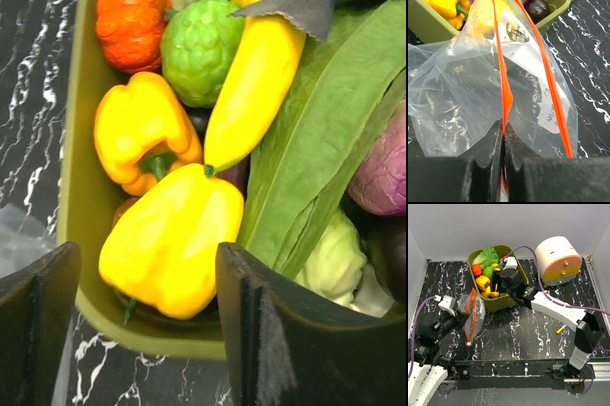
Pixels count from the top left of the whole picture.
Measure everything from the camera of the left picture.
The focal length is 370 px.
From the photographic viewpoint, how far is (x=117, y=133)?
24.1cm

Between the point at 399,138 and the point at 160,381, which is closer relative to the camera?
the point at 399,138

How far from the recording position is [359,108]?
0.632 feet

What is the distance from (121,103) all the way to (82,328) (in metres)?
0.26

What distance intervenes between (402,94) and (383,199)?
58 mm

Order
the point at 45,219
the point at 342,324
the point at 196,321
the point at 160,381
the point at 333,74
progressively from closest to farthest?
the point at 342,324
the point at 333,74
the point at 196,321
the point at 160,381
the point at 45,219

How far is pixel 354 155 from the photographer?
21.1 cm

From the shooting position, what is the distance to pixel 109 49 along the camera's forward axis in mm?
279

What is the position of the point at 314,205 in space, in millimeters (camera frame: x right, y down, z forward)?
(58, 1, 200)

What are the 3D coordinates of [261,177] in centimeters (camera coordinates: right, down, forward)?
(3.3, -1.5, 21.9)

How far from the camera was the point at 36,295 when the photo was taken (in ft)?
0.29

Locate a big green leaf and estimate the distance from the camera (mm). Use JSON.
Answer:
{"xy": [332, 127], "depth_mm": 196}

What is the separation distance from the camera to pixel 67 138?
0.25m

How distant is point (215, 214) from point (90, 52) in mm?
168

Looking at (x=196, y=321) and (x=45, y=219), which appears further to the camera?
(x=45, y=219)

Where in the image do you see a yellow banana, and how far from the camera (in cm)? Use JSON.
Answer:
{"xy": [252, 81], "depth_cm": 20.5}

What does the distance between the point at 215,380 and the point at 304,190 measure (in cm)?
22.9

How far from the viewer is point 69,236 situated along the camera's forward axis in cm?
23.1

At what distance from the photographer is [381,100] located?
7.74 inches
